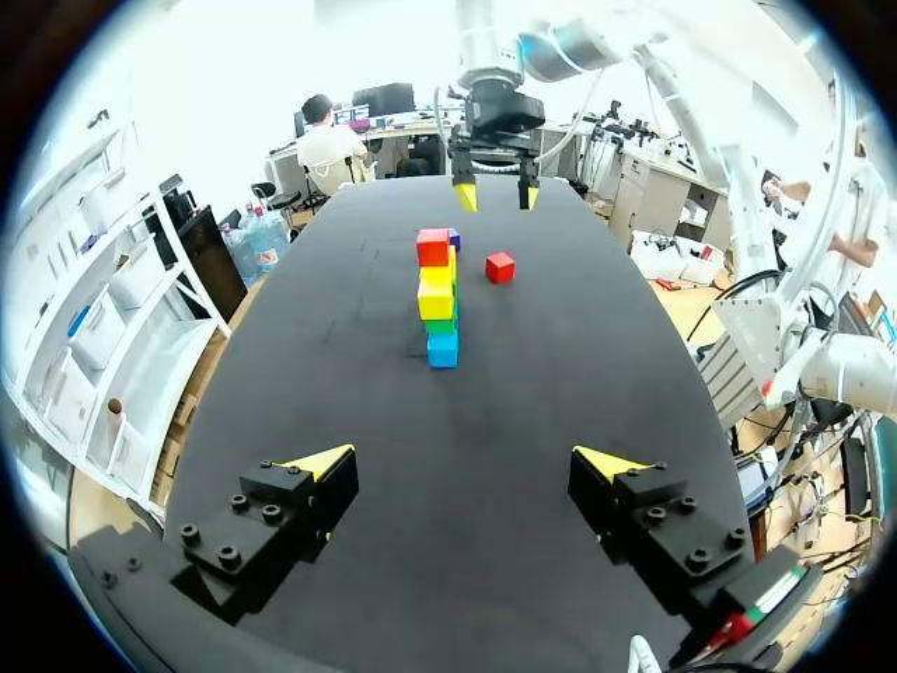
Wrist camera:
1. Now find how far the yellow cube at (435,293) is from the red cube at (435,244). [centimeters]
5.2 cm
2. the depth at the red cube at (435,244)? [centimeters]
28.0 cm
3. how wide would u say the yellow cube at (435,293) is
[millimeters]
33 mm
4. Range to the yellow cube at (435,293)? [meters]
0.273 m
